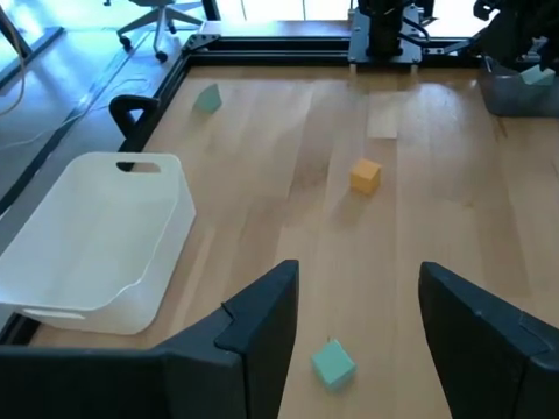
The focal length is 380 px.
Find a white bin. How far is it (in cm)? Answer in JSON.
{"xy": [80, 272], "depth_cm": 44.8}
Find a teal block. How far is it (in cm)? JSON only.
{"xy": [536, 76], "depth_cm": 57.2}
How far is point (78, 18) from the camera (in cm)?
320.3
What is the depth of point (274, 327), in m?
0.075
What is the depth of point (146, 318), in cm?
39.4
